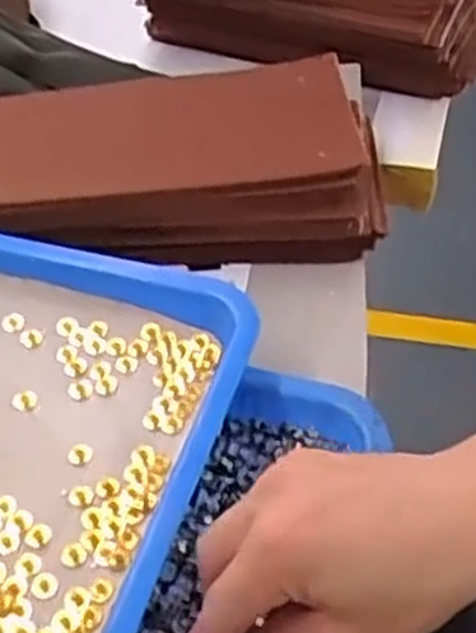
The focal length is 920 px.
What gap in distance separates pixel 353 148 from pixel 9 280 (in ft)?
0.693

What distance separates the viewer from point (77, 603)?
39.4cm

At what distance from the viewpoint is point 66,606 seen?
15.46 inches

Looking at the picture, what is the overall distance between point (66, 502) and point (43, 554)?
0.026 m

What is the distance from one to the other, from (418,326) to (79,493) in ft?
3.458

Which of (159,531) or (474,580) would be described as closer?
(474,580)

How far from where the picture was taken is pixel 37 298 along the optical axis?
1.658 feet

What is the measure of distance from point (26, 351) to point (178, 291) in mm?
86

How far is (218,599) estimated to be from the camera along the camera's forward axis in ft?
1.160

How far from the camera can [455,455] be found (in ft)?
1.207

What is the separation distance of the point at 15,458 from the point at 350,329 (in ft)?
0.671

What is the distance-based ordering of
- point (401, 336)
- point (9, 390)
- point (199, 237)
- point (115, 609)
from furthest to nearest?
point (401, 336)
point (199, 237)
point (9, 390)
point (115, 609)

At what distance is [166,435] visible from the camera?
448 mm

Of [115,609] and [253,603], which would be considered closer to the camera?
[253,603]

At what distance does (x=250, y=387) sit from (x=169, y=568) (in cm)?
9.7

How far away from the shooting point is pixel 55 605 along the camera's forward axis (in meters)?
0.393

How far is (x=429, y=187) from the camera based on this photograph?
616 millimetres

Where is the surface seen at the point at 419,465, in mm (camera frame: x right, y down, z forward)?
(72, 59, 364)

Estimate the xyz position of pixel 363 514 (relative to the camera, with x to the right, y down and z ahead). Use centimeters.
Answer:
(4.7, 7.3, 34.3)

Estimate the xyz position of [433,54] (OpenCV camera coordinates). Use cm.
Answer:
(13.3, -17.9, 61.1)

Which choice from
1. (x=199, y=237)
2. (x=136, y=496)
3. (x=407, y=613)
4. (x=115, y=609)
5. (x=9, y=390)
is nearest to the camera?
(x=407, y=613)

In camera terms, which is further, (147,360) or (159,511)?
(147,360)

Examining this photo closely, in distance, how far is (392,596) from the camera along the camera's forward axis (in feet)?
1.108
